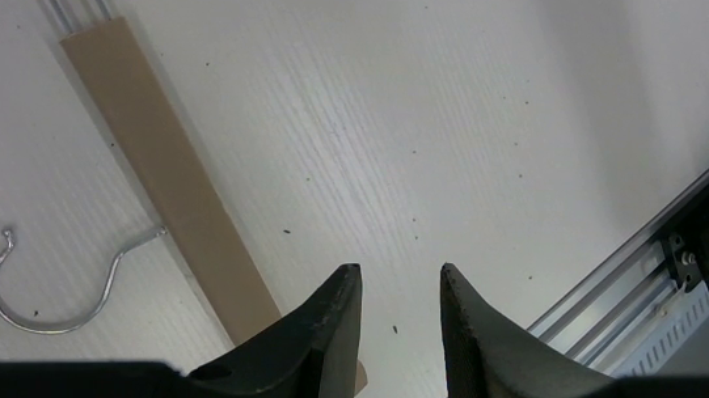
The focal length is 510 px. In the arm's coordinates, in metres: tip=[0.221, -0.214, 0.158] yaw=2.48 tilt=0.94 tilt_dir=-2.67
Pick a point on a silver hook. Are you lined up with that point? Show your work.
Silver hook: at (26, 325)
Where the gripper would land, going straight down: (265, 235)
Offset right in the image ~ -0.109 m
Offset up in the image ~ -0.034 m
Image right, in the arm's axes = (cos(yaw), sin(yaw)) = (cos(2.48), sin(2.48)) = (-0.789, 0.614)
Image up, in the arm's axes = (-sin(yaw), cos(yaw)) = (-0.614, -0.789)
Move = offset right * image right + offset up * image up = -0.109 * (-0.789, 0.614) + (-0.034) * (-0.614, -0.789) = (0.107, -0.040) m
Target = tip + move = (0.221, -0.214) + (0.107, -0.040) = (0.328, -0.254) m
Length of the move = sqrt(0.107**2 + (-0.040)**2) = 0.114 m
Lined up (within 0.02 m)? 0.114 >= 0.02, so no
